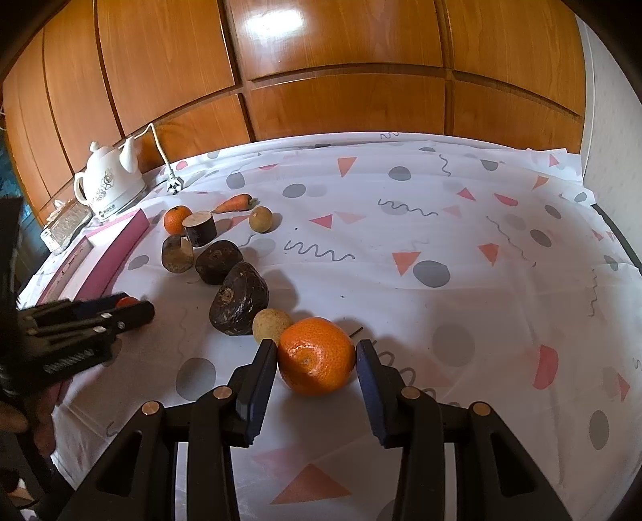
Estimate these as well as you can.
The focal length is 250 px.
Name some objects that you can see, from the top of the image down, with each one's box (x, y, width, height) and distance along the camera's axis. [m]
white power plug: [134, 123, 50, 72]; 0.382 m
orange carrot: [213, 194, 42, 19]; 0.281 m
small tan round fruit: [249, 206, 23, 27]; 0.240 m
cut eggplant piece: [182, 211, 35, 37]; 0.236 m
cut eggplant piece: [195, 240, 49, 45]; 0.190 m
cut eggplant piece: [209, 261, 60, 74]; 0.151 m
small tan round fruit: [252, 308, 42, 37]; 0.138 m

